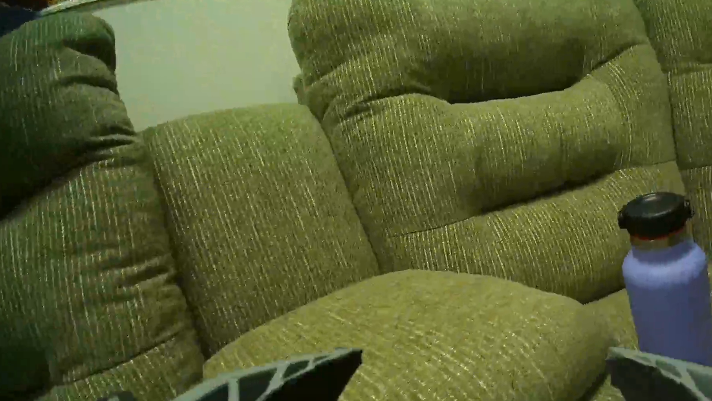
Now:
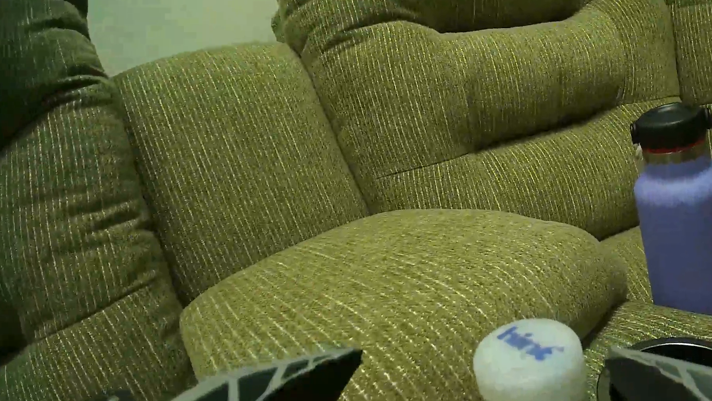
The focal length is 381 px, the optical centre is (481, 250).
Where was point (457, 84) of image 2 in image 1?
[465, 153]
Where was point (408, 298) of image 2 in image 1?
[418, 369]
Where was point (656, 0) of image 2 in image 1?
[653, 69]
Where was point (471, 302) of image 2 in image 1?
[473, 375]
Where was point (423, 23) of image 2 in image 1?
[436, 95]
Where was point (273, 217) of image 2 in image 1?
[291, 273]
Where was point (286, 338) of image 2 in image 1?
out of view
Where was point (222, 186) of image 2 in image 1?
[245, 243]
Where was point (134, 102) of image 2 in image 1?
[163, 160]
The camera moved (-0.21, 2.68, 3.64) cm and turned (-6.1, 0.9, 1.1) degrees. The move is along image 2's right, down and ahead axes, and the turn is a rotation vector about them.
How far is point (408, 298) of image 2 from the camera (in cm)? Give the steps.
In image 1: (418, 369)
Lens distortion: small
Without the rotation = (418, 369) rotated by (6.1, -0.9, -1.1) degrees = (415, 327)
Disparity in y = 327 - 298 = 29 px
Pixels from centre = 327 - 250 = 77 px
Depth = (focal length × move down - pixels from centre × move ahead) / disparity = (381 × 2.68 - 77 × 3.64) / 29 = (1021.08 - 280.28) / 29 = 740.8 / 29 = 25.5 cm
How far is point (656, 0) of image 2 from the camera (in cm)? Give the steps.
In image 1: (653, 69)
Lens distortion: too large to triangulate
Depth by eye ≈ 68.0 cm
